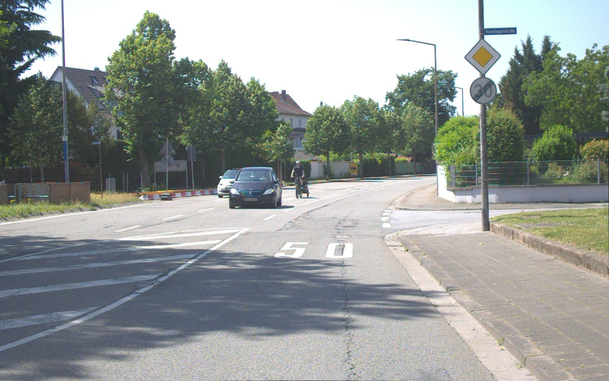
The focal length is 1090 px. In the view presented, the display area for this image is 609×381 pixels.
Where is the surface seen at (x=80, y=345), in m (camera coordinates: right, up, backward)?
(-1.97, -1.40, -9.65)

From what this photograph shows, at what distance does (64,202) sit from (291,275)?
2574 cm

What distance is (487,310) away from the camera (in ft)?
39.0

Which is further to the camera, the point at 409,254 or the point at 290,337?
the point at 409,254

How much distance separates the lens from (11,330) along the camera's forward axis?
10.4 m

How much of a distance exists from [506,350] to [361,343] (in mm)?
1323

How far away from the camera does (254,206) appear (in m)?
41.2

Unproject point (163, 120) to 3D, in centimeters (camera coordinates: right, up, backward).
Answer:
(-852, 404, -6652)

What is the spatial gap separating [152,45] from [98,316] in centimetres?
5690

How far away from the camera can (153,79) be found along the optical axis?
217ft

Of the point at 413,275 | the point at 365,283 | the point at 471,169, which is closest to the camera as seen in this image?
the point at 365,283

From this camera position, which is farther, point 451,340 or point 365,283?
point 365,283

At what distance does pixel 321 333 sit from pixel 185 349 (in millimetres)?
1595

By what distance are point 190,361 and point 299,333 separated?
1.88 meters

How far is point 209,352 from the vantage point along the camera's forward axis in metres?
9.26

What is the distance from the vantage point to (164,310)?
1210cm

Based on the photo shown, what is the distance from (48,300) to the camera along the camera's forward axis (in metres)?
12.9

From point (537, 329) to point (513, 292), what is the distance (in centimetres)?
313

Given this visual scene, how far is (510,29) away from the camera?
23.8 m

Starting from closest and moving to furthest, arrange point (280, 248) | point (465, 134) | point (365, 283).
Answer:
point (365, 283)
point (280, 248)
point (465, 134)

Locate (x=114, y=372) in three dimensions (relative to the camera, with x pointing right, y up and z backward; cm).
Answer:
(-144, -141, -833)

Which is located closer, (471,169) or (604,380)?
(604,380)

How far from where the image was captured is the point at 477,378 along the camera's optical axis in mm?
8295
